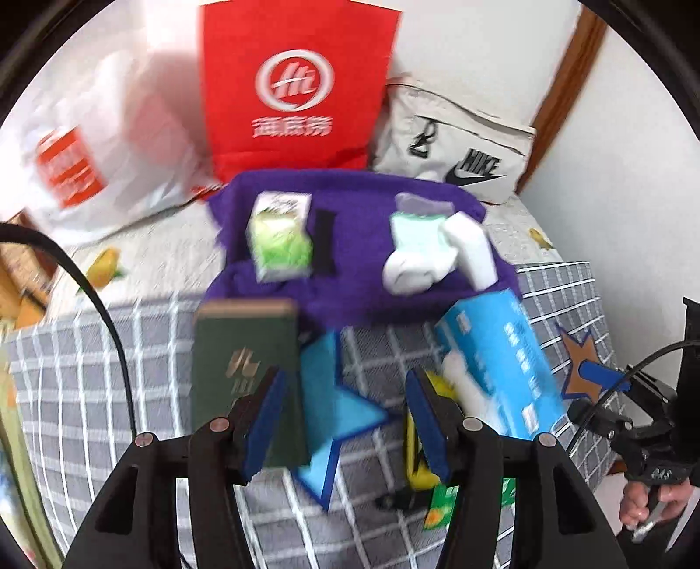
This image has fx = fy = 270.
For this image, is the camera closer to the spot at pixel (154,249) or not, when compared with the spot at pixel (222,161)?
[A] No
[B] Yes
[B]
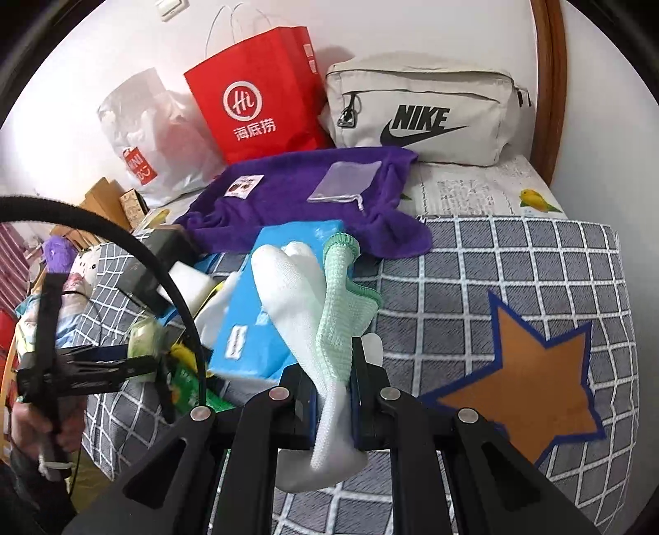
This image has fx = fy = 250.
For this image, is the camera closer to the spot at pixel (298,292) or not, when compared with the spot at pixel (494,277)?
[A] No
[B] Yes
[B]
